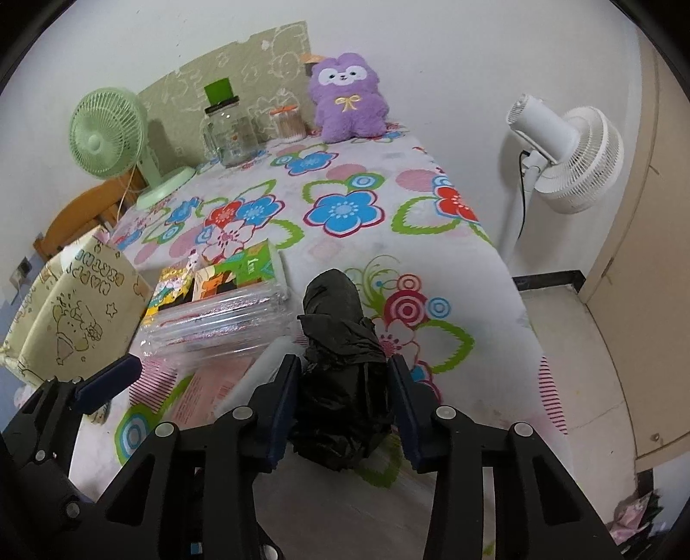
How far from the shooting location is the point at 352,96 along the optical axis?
1.240ft

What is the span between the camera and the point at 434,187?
0.268 metres

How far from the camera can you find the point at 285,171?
0.369 meters

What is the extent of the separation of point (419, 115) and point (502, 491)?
0.671 metres

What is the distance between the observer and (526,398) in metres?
0.115

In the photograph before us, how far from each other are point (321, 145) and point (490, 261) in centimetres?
38.4

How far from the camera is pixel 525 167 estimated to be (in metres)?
0.434

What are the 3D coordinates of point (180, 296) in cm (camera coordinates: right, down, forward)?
(-13.1, 0.1, 18.5)

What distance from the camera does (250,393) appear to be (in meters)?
0.126

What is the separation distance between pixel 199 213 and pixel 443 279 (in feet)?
1.113

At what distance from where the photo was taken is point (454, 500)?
4.3 centimetres

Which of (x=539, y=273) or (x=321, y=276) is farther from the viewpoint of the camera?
(x=539, y=273)

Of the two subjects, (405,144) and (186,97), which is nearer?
(405,144)

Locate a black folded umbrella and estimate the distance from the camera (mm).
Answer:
[341,345], 116 mm

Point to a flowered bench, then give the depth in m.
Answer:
(345, 241), 0.226 m

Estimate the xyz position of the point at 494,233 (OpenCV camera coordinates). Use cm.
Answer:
(49.5, -20.2, 75.1)

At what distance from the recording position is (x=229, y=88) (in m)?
0.354

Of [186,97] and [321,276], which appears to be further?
[186,97]

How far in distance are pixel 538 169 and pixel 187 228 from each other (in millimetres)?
686
